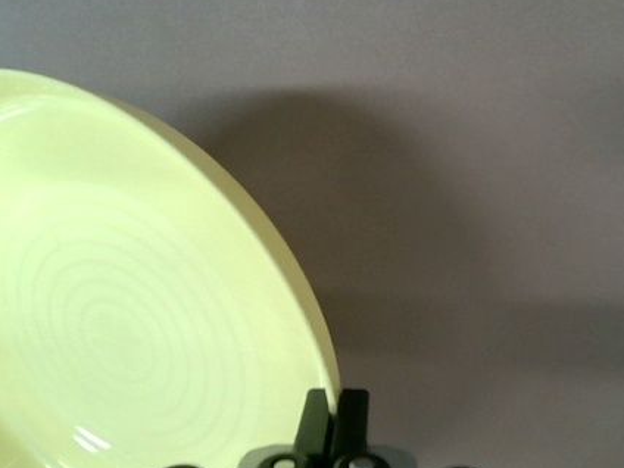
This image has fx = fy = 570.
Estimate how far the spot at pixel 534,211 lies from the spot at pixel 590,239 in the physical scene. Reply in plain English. Measured point to point, the spot at pixel 590,239 and the spot at pixel 534,211 are 0.023 meters apart.
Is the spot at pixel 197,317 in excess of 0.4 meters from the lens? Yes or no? No.
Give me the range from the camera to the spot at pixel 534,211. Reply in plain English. Along the camera's viewing axis, the spot at pixel 534,211 is 0.209 meters out.
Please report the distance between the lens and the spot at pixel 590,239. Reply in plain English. In this image, the depth of the spot at pixel 590,239 is roughly 0.205 meters.
